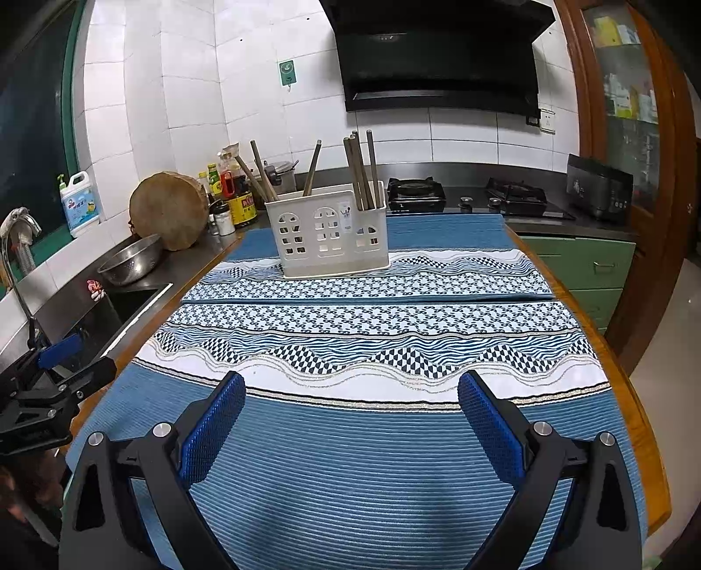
[request] Give me the depth of pixel (568, 309). [cm]
[reply] 30 centimetres or so.
[request] Is it pixel (239, 315) or pixel (453, 209) that's farther from the camera?
[reply] Pixel (453, 209) is the farther one.
[request] Distance from pixel (258, 447) to pixel (551, 244) (cm)?
[reply] About 93 centimetres apart.
[request] Camera-to-pixel (250, 348) range (cm)?
[reply] Close to 34 centimetres.
[request] Please tell me whether pixel (258, 447) or pixel (359, 200) is farther from the camera.
[reply] Pixel (359, 200) is further.
[request] i need the depth for pixel (551, 244)
[cm]
[reply] The camera is 68 centimetres from pixel (551, 244).
